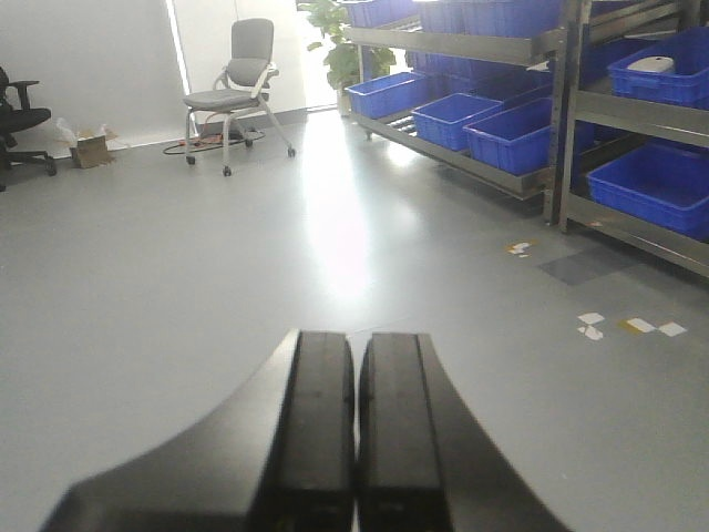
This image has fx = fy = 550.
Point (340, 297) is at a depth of 1.95 meters.
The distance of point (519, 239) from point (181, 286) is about 1.36 meters.
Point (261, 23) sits 3.54 meters from the camera.
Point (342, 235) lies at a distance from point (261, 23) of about 1.84 meters.
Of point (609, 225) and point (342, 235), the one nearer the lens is point (609, 225).
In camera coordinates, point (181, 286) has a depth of 2.14 meters.
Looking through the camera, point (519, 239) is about 2.22 meters away.
